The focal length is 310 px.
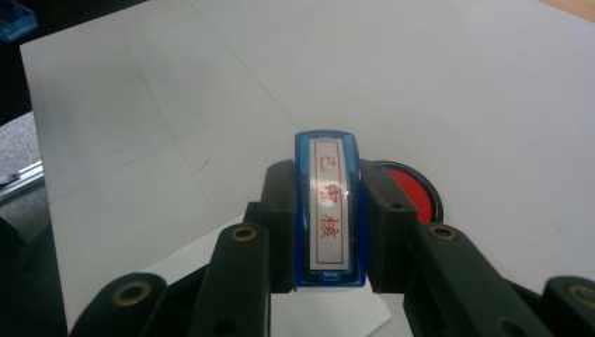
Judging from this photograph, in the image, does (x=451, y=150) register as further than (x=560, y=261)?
Yes

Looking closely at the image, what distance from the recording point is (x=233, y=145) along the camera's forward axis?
252mm

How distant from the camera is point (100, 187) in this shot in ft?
0.792

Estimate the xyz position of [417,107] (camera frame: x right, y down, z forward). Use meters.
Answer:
(0.101, -0.051, 0.255)

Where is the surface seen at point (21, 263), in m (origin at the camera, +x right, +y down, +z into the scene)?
(-0.264, 0.091, 0.291)

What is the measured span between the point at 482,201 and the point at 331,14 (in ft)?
0.825

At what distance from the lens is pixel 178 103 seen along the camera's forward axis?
0.933ft

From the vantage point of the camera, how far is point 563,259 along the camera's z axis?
18.0 cm

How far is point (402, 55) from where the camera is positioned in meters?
0.292

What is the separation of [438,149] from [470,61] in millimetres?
112

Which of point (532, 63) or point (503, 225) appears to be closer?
point (503, 225)

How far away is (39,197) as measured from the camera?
1.065 m

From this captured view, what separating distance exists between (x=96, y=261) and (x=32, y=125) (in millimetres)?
1478

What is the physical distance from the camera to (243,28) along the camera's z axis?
340 mm

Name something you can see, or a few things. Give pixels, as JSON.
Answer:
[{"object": "blue stamp", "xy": [330, 211]}]

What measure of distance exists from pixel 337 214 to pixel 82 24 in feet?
1.484

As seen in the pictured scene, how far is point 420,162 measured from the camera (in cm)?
22.6
